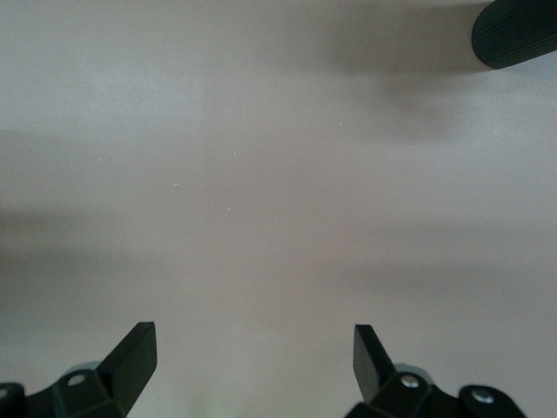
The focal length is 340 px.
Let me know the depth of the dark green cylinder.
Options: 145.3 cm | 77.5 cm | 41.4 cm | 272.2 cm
41.4 cm
